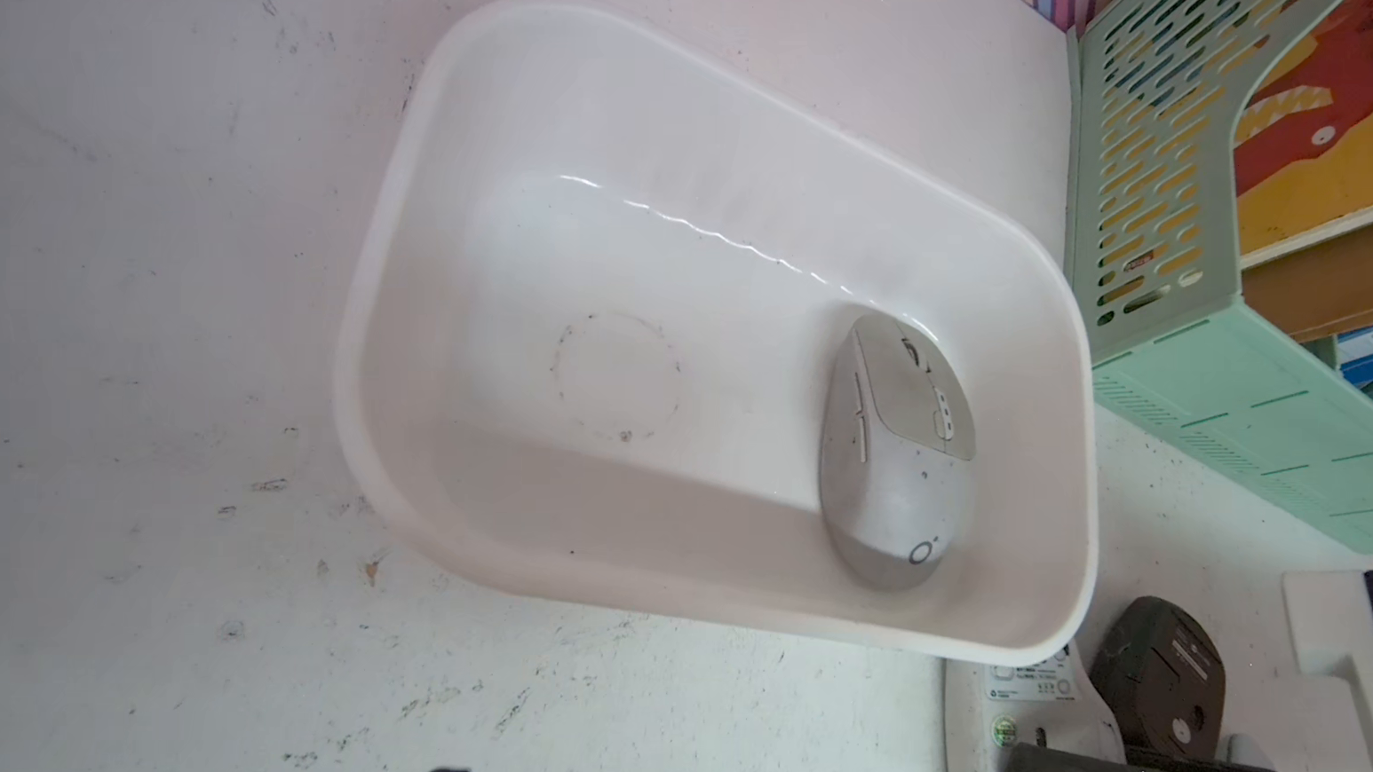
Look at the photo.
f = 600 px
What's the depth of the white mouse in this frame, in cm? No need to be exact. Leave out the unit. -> 23
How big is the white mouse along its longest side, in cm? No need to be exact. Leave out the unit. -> 11
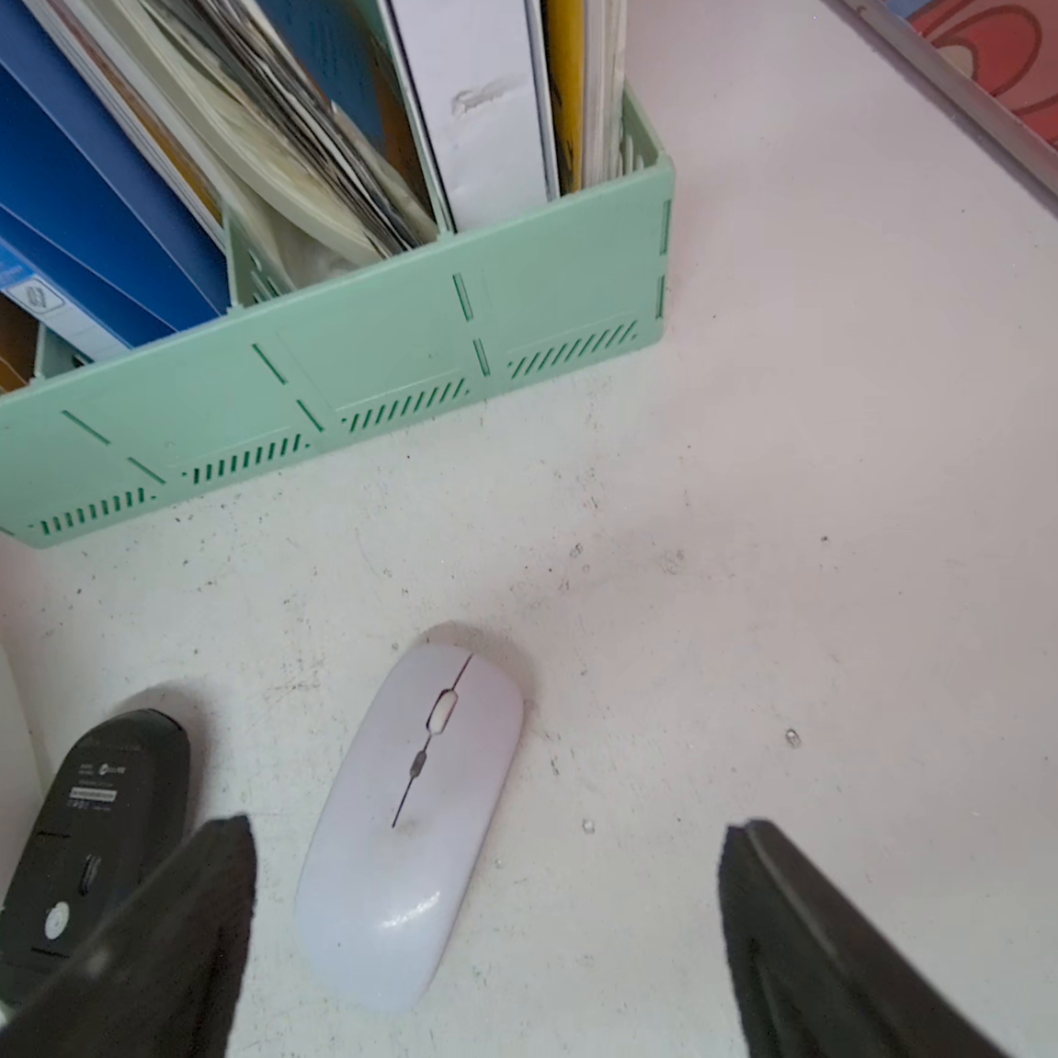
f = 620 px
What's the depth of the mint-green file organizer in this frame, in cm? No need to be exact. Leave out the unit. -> 25
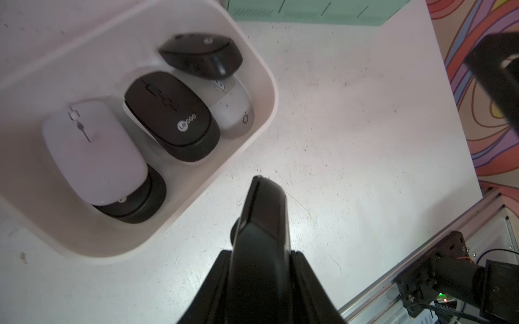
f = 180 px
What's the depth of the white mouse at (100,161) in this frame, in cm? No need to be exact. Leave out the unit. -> 17
